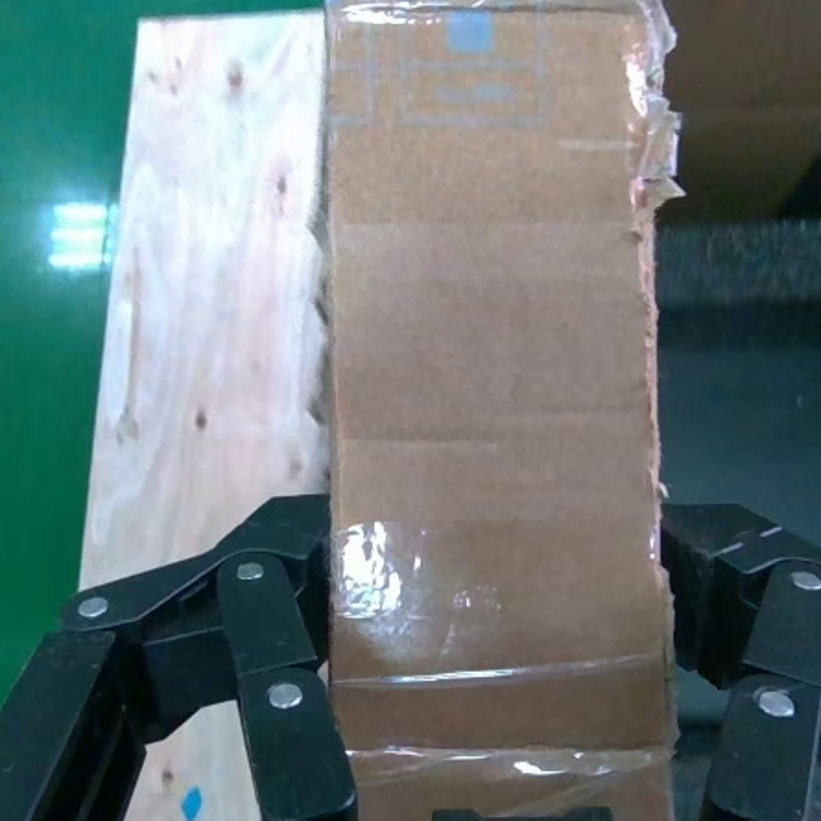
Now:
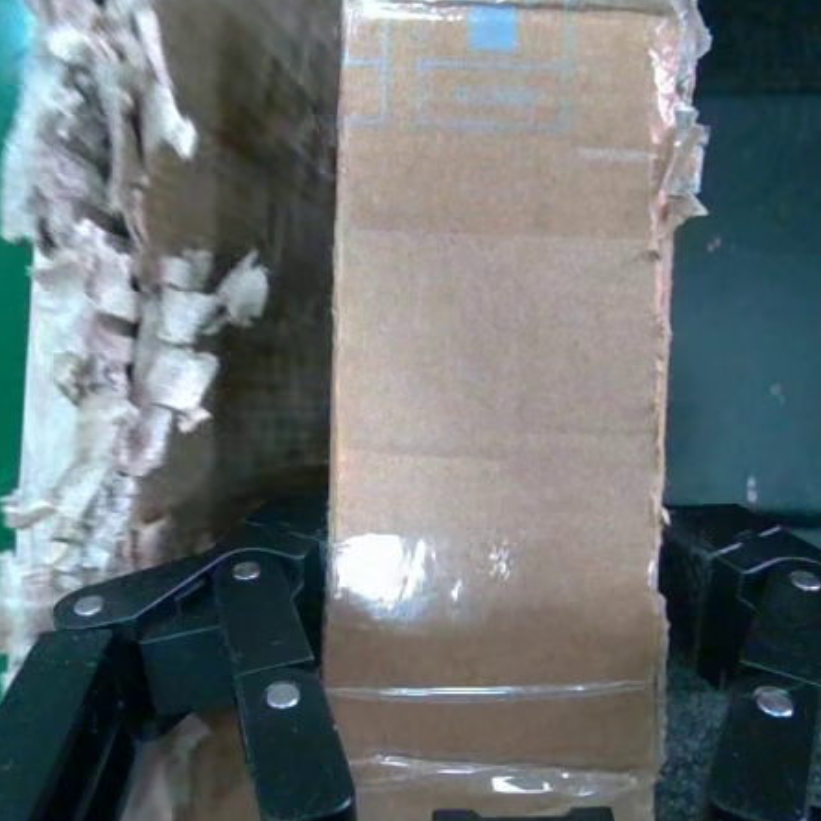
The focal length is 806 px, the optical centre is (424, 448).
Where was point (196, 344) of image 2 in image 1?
hidden
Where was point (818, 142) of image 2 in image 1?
[709, 382]
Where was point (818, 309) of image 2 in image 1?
[722, 496]
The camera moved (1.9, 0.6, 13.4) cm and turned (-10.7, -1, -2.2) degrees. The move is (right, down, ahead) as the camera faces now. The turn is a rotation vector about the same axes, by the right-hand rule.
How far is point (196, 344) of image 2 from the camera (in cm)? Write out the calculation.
In image 1: hidden, so can't triangulate
Estimated depth ≈ 14.7 cm
